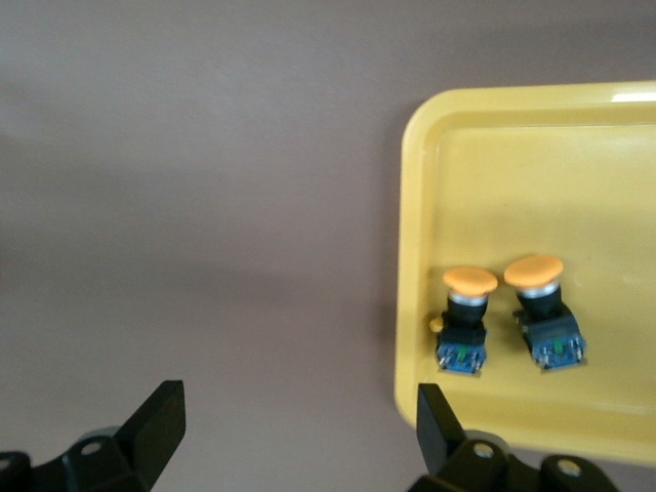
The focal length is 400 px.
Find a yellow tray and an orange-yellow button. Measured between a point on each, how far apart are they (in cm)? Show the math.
Yellow tray: pixel (518, 171), depth ≈ 28.7 cm
Orange-yellow button: pixel (531, 272), depth ≈ 28.2 cm
Difference across the image ≈ 7.3 cm
Depth difference = 28.7 - 28.2 = 0.5 cm
Total distance = sqrt(difference across the image^2 + depth difference^2) = sqrt(7.3^2 + 0.5^2) = 7.3 cm
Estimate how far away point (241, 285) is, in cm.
36.0
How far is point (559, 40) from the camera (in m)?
0.262
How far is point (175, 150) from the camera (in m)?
0.342
